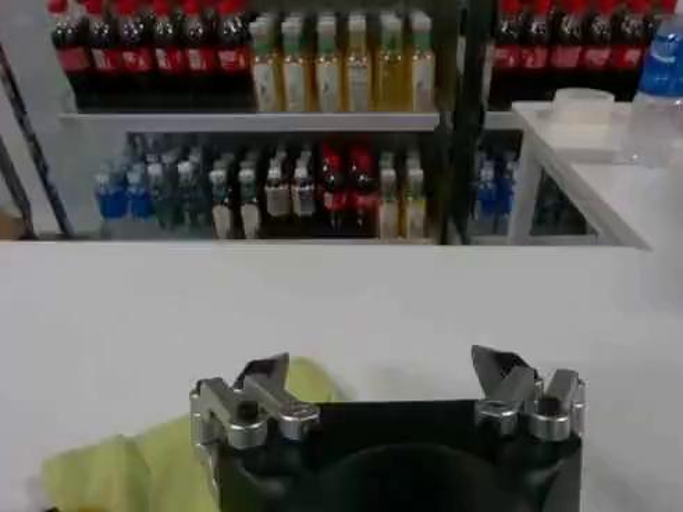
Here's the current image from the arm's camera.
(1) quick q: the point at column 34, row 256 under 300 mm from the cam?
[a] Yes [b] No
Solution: [b] No
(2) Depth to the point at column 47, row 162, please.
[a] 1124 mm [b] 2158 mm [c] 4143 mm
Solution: [a] 1124 mm
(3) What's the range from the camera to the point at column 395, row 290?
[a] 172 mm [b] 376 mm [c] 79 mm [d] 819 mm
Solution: [b] 376 mm
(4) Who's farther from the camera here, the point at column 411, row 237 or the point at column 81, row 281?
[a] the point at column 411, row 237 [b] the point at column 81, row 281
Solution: [a] the point at column 411, row 237
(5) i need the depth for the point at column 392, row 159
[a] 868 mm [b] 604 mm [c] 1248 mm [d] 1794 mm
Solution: [c] 1248 mm
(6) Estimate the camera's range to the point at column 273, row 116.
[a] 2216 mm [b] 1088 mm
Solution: [b] 1088 mm
